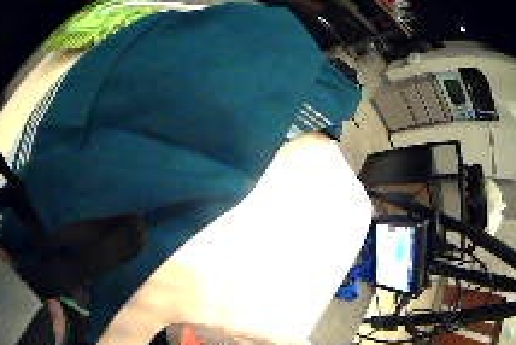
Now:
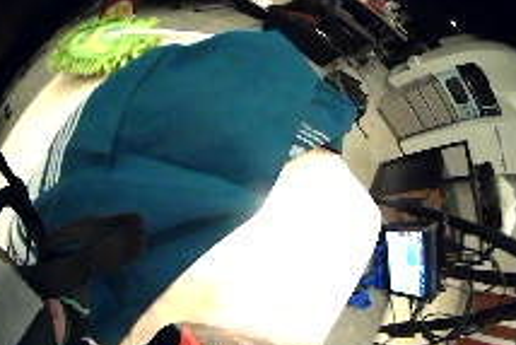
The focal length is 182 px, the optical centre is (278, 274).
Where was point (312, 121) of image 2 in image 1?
[314, 102]
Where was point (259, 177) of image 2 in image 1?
[252, 158]
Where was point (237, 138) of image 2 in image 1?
[232, 114]
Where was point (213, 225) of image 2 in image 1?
[200, 209]
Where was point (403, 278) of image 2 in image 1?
[390, 272]
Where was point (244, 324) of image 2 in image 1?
[231, 316]
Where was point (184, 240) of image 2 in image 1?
[167, 224]
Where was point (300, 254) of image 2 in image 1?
[290, 243]
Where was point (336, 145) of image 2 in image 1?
[335, 131]
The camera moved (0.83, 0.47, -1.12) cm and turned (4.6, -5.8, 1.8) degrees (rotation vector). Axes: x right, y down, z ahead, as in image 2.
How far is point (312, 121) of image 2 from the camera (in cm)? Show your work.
Same point in image 1: (314, 102)
Lens distortion: too large to triangulate
Depth by eye ~ 15.2 cm
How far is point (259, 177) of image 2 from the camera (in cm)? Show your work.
Same point in image 1: (252, 158)
Lens distortion: too large to triangulate
Depth by eye ~ 16.2 cm
